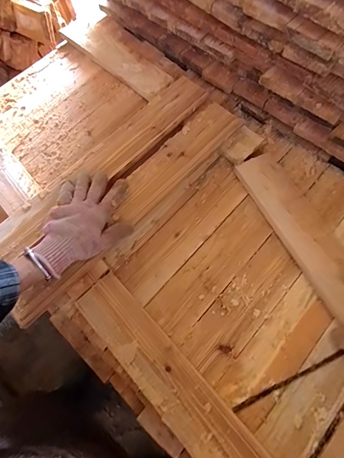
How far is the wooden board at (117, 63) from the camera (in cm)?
71.4
